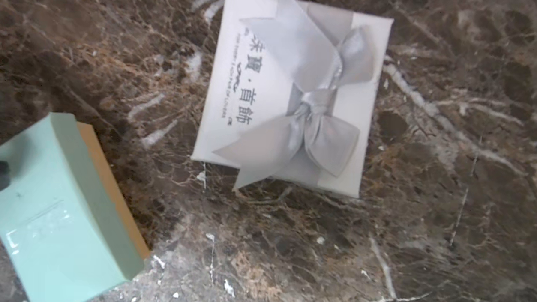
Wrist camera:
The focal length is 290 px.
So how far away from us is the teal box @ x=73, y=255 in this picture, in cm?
Approximately 12.9 cm.
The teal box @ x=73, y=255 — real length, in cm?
Approximately 7.7 cm.
